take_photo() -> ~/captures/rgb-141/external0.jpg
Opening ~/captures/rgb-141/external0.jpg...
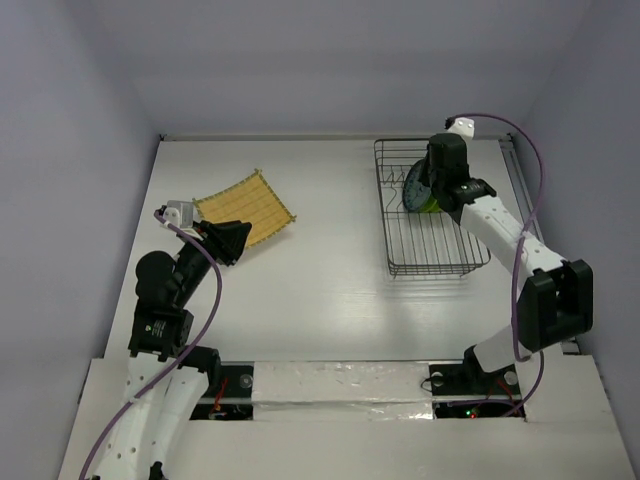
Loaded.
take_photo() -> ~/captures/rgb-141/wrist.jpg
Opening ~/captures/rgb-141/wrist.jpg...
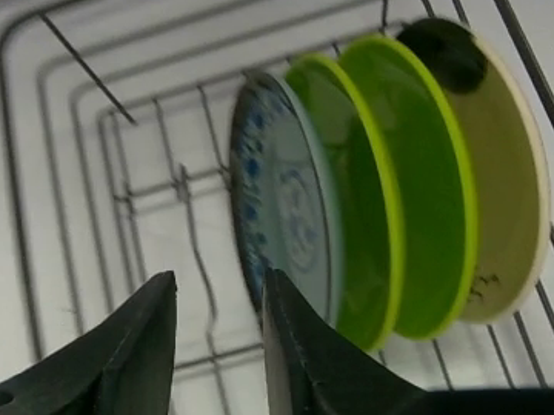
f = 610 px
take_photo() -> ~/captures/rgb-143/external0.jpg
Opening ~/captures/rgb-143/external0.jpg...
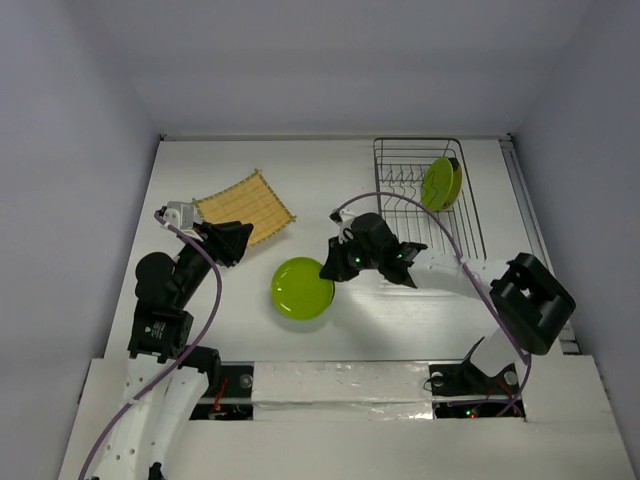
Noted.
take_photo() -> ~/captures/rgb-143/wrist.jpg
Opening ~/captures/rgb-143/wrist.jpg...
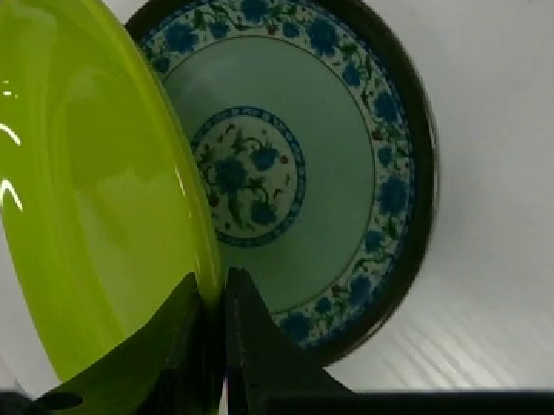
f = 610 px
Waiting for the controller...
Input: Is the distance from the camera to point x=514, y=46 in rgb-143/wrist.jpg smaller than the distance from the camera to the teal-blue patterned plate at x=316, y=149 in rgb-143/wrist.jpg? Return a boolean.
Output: True
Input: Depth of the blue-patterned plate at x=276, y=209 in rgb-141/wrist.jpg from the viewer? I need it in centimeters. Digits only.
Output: 32.8
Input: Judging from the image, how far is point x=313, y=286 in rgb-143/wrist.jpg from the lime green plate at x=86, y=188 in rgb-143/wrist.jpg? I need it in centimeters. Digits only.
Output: 8.7
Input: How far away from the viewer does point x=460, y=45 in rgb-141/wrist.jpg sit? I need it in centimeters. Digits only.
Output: 26.0
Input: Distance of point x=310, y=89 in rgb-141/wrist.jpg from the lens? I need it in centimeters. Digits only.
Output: 29.3
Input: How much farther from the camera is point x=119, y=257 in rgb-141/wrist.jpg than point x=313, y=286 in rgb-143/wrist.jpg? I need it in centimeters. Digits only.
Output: 17.0
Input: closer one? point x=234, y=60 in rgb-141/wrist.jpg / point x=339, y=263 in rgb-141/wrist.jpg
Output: point x=339, y=263 in rgb-141/wrist.jpg
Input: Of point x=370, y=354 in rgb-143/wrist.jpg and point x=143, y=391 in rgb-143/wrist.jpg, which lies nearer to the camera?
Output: point x=143, y=391 in rgb-143/wrist.jpg
